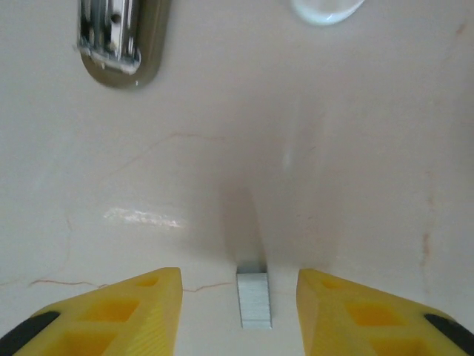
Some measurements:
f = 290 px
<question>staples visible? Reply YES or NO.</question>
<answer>YES.</answer>
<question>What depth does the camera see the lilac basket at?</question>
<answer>I don't see any lilac basket in this image.</answer>
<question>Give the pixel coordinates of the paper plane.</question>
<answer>I can't see the paper plane here.</answer>
